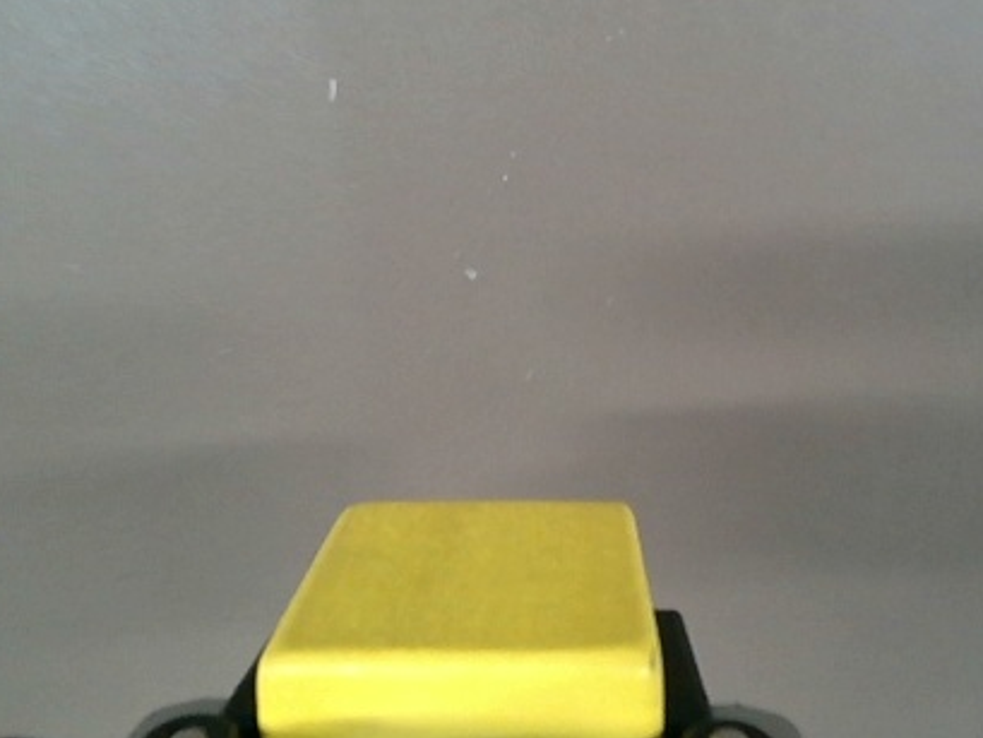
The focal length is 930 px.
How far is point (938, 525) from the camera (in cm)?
29.7
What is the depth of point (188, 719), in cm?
12.2
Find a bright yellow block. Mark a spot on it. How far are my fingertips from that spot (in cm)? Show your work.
Where the fingertips would meet: at (490, 662), depth ≈ 16.4 cm
Bright yellow block: at (462, 667), depth ≈ 11.4 cm
Forward = object depth - fingertip depth = 11.4 - 16.4 = -5.0 cm
Right of the fingertips ≈ 0.0 cm
Down from the fingertips ≈ -1.8 cm
Distance = sqrt(forward^2 + right^2 + down^2) = sqrt((-5.0)^2 + 0.0^2 + (-1.8)^2) = 5.3 cm
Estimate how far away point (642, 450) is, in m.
0.29
